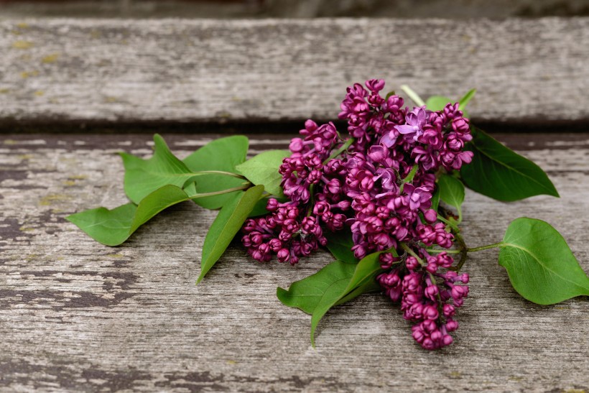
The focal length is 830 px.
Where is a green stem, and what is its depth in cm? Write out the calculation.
Pixel: (222, 191)
Opposite edges: (189, 197), (251, 185)
Size in pixels = sqrt((251 - 189)**2 + (197 - 185)**2) = 63 px
True size ~ 3.2 cm
Distance = focal length * true size / size in pixels = 830 * 3.2 / 63 = 42.2 cm
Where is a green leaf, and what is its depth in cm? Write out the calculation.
Pixel: (126, 215)
Opposite edges: (84, 231), (186, 194)
Size in pixels = sqrt((186 - 84)**2 + (231 - 194)**2) = 109 px
True size ~ 5.5 cm
Distance = focal length * true size / size in pixels = 830 * 5.5 / 109 = 41.9 cm
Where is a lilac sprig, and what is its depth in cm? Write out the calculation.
Pixel: (376, 200)
Opposite edges: (341, 103), (444, 345)
Size in pixels = sqrt((444 - 341)**2 + (345 - 103)**2) = 263 px
True size ~ 12.2 cm
Distance = focal length * true size / size in pixels = 830 * 12.2 / 263 = 38.5 cm
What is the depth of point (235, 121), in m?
0.53
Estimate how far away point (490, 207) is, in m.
0.45
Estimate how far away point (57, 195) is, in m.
0.46
